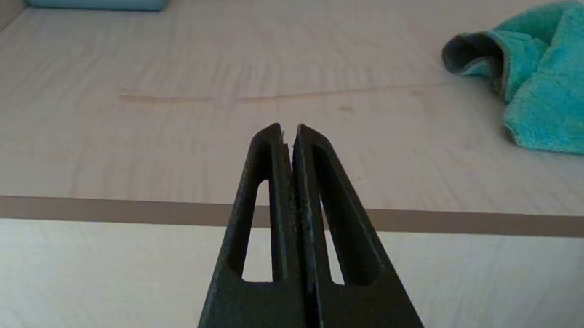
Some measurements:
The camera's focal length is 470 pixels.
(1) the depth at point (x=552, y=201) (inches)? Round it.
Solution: 13in
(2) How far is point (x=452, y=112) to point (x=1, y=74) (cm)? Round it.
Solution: 40cm
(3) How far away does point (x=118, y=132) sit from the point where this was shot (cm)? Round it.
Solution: 35cm
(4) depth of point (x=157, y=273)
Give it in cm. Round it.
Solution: 33cm
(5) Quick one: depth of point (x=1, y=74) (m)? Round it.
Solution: 0.40m
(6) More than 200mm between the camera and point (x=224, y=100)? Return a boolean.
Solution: True
